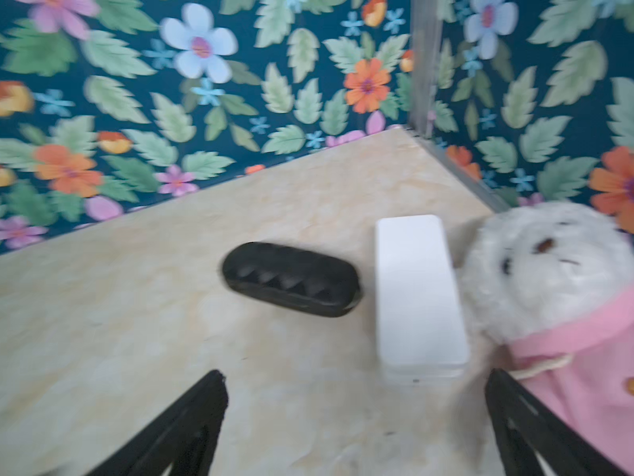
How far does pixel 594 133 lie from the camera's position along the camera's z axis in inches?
10.02

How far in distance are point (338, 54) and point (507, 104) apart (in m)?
0.269

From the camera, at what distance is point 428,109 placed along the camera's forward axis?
1.605ft

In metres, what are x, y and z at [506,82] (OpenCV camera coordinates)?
(0.262, -0.201, 0.334)

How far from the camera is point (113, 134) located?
427mm

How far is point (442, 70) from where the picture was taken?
434mm

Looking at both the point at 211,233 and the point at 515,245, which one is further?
the point at 211,233

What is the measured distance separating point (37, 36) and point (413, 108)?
0.542 metres

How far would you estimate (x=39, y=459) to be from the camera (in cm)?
25.9

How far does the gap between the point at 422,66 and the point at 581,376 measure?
47.9 centimetres

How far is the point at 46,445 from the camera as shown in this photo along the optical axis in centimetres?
26.5

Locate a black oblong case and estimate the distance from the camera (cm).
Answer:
(290, 278), 27.6 cm

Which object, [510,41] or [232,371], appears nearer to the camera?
[232,371]

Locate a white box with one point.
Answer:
(417, 292)

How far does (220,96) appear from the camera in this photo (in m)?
0.428

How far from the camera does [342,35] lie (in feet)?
1.358

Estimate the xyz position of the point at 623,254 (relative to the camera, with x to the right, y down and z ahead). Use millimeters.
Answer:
(197, 10, 148)

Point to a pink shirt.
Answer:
(605, 389)

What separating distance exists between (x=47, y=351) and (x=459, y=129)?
0.628m

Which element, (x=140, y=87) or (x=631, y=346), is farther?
(x=140, y=87)
